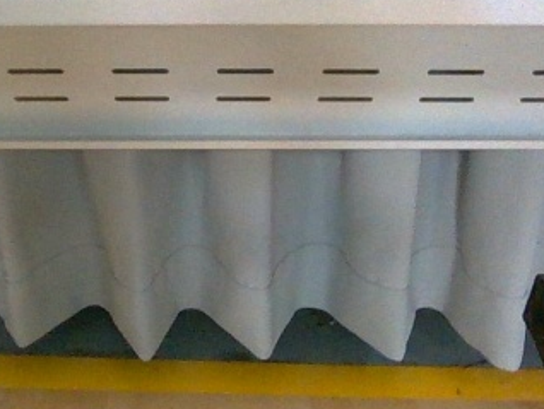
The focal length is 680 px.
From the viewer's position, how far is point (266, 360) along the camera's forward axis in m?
0.812

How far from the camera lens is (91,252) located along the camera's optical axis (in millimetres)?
778

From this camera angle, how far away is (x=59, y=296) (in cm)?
78.8

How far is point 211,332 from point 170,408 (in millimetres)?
113

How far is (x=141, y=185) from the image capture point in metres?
0.689

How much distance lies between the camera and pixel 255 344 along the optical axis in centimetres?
78.2

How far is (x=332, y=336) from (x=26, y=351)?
0.361 metres

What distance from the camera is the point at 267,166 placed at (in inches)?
26.64

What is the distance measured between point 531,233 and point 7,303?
573mm

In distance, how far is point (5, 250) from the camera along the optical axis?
726 mm

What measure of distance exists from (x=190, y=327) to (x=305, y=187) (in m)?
0.230

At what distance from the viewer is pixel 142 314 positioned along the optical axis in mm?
738

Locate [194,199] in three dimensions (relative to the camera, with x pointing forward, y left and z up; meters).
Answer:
(0.746, 0.086, 0.006)

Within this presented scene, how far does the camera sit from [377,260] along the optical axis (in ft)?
2.539

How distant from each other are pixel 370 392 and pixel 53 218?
1.329 ft

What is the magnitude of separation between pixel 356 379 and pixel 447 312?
13.0 cm

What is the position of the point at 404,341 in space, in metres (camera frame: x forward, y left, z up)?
(0.795, -0.143, -0.149)

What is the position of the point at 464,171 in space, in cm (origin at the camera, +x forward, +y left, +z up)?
(75.1, -19.9, 3.6)
